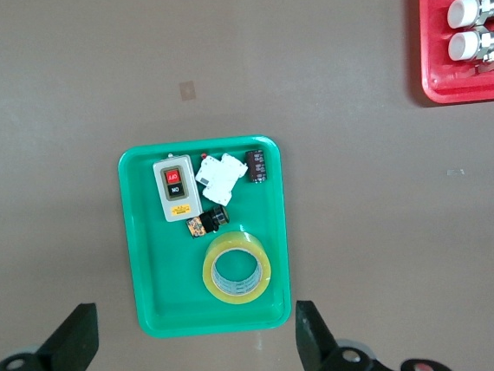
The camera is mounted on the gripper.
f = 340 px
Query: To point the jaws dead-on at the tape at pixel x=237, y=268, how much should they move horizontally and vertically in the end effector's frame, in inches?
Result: right by 1.7 in, then down by 5.1 in
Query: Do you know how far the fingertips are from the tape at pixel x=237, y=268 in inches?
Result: 17.4 in
